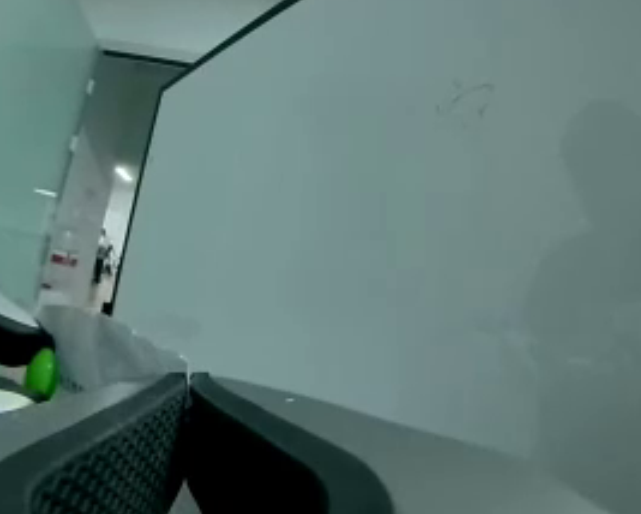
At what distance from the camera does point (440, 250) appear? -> 0.311 m
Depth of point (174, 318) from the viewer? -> 0.559 m
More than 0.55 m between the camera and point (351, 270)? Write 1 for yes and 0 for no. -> 0
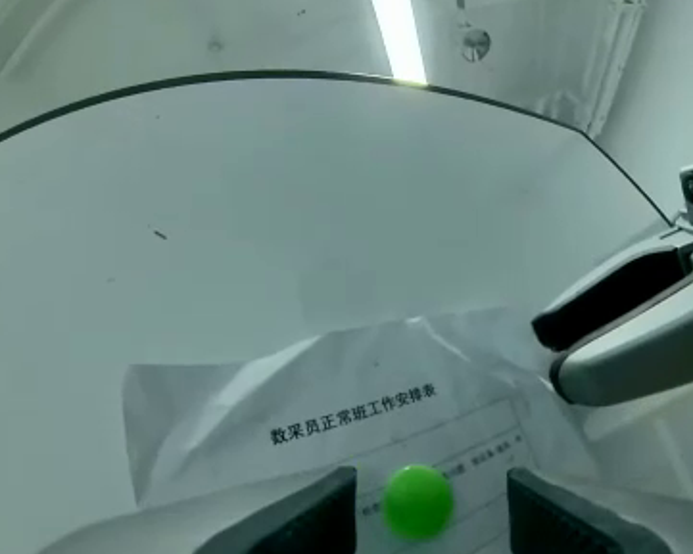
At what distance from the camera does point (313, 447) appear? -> 0.109 m
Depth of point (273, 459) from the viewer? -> 0.106 m
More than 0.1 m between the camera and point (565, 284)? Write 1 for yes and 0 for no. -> 1
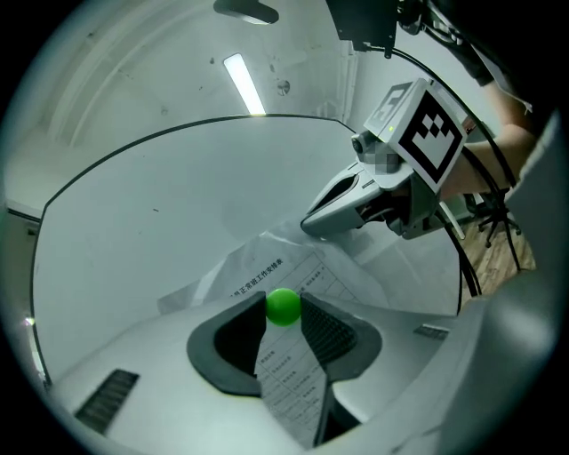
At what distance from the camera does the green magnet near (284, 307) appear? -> 0.109 m
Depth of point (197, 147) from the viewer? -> 0.220 m
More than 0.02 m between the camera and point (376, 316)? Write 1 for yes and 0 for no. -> 1
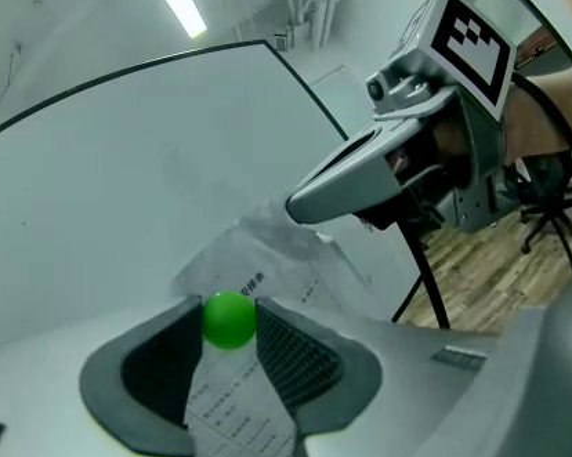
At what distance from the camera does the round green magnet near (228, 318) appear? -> 0.114 m
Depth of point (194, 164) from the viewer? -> 0.362 m
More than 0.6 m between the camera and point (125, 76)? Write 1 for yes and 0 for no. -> 0
